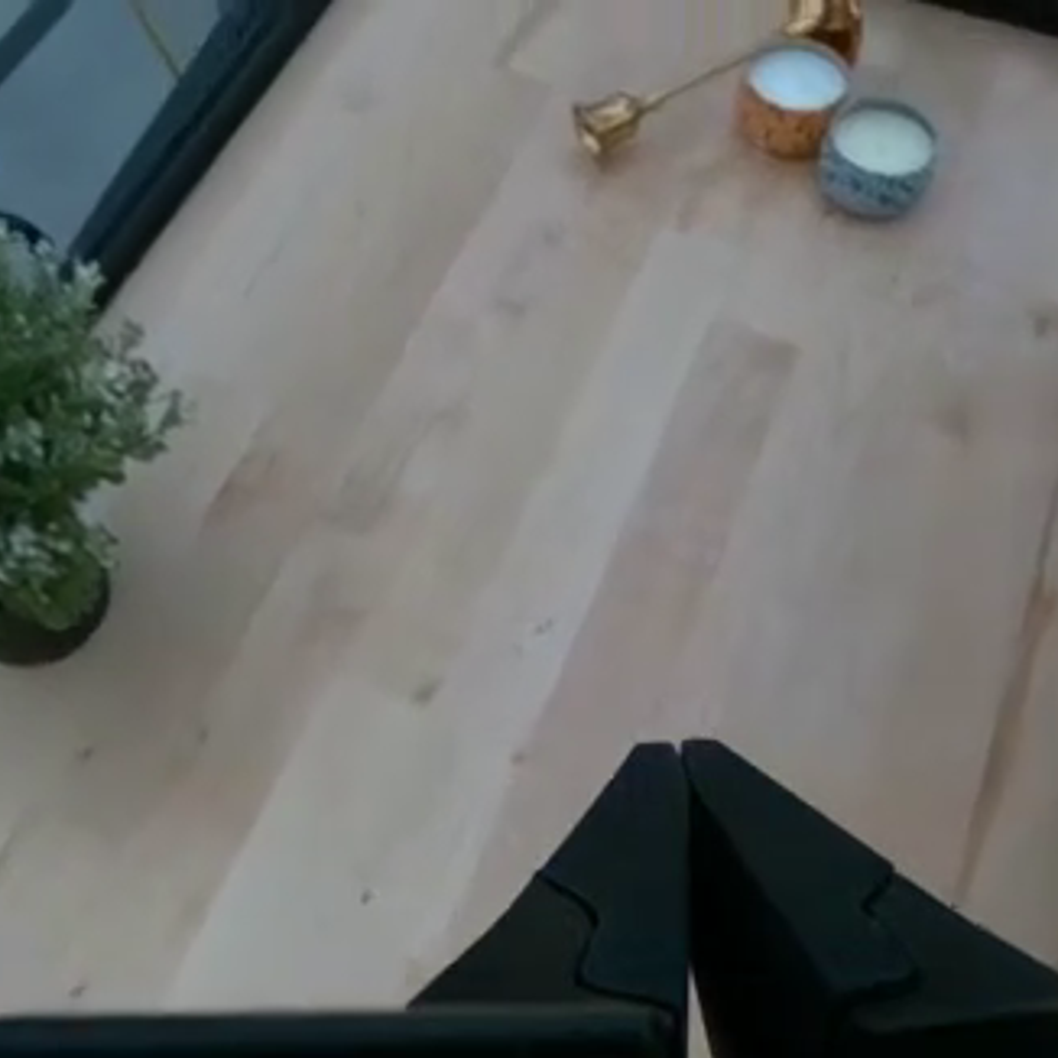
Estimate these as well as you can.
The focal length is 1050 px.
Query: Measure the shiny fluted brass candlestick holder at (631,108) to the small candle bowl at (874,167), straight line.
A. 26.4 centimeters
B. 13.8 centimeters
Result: B
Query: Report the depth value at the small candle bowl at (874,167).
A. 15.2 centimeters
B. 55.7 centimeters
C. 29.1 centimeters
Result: B
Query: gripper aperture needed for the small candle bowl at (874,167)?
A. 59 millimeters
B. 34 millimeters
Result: A
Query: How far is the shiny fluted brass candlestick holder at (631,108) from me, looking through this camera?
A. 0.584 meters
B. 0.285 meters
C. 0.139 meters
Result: A
